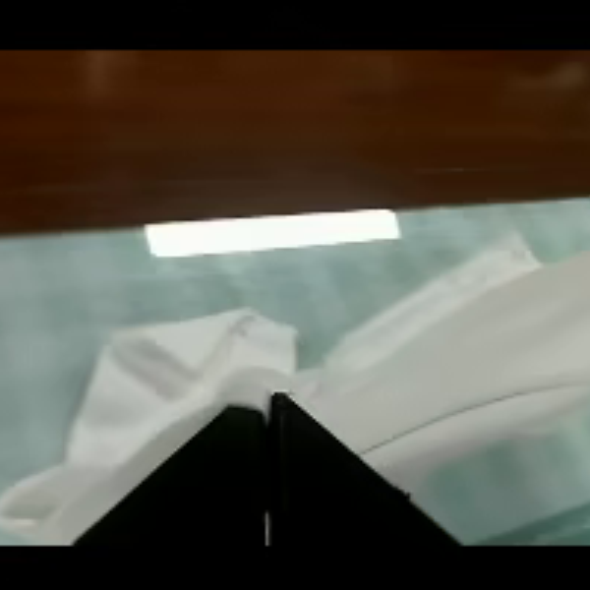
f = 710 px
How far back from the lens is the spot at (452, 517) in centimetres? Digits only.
66.9
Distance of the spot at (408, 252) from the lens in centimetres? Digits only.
82.7
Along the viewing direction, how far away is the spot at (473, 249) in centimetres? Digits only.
87.8
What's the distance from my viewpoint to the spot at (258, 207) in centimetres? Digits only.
76.1
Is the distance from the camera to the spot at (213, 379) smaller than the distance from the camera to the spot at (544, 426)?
Yes.
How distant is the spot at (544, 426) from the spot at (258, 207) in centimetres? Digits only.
38.9
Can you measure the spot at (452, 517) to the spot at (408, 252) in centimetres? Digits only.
30.5
